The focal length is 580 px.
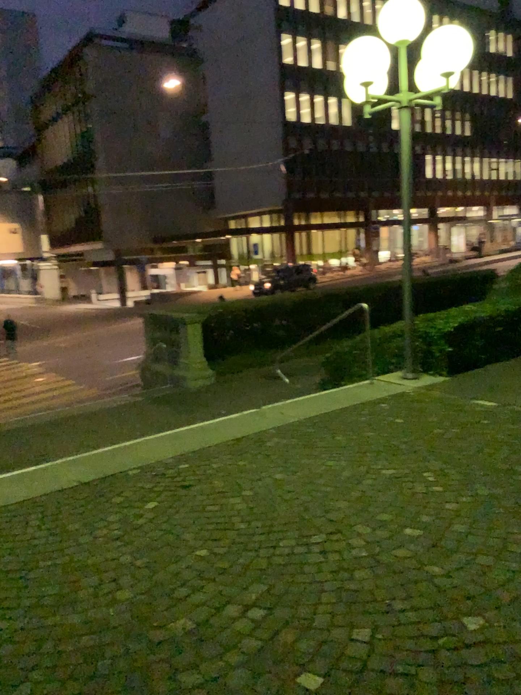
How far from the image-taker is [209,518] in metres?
3.60

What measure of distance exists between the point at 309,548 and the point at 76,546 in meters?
1.36

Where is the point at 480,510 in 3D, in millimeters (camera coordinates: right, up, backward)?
(1319, -1018, -3457)

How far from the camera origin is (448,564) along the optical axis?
114 inches

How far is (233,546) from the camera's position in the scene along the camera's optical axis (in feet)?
10.6

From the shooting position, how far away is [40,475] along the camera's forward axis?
4.59 meters

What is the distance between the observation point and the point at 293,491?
12.9 feet

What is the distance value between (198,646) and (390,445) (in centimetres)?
271

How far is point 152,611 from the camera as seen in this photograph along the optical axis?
2674 mm

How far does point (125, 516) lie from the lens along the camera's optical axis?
3.74 m

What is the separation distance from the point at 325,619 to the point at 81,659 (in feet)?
3.40

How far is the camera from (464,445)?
15.0 ft

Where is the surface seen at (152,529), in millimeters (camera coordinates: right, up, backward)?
(-652, -1150, -3514)

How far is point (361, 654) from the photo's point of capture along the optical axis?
2.30 metres

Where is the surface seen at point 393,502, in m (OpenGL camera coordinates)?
(0.85, -1.02, -3.65)

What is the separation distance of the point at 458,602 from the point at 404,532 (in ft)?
2.24
